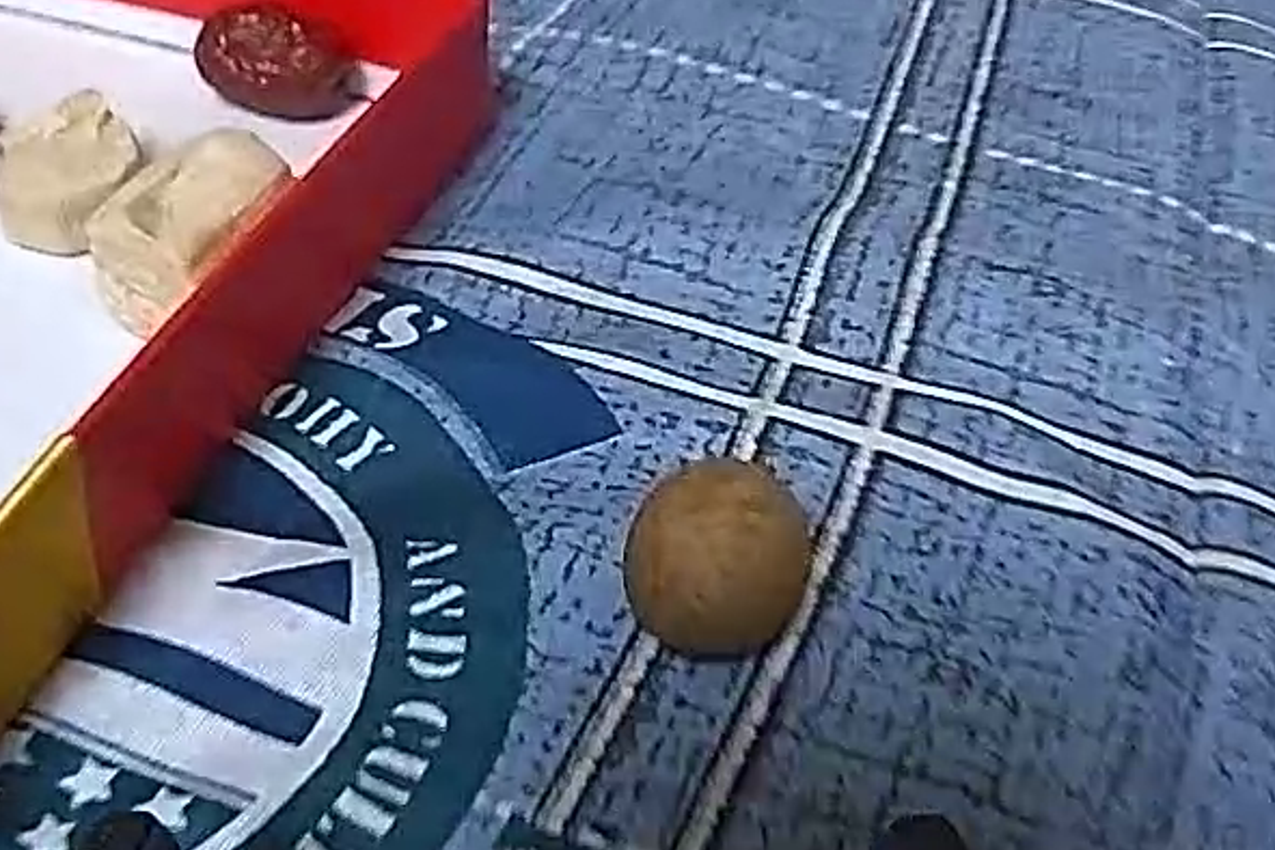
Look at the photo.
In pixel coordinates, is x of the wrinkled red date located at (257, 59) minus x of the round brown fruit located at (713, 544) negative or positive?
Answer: Negative.
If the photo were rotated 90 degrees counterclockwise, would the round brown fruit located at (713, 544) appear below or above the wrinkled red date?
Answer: Above.
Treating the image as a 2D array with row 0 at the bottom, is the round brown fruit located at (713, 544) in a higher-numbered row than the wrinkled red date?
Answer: No.
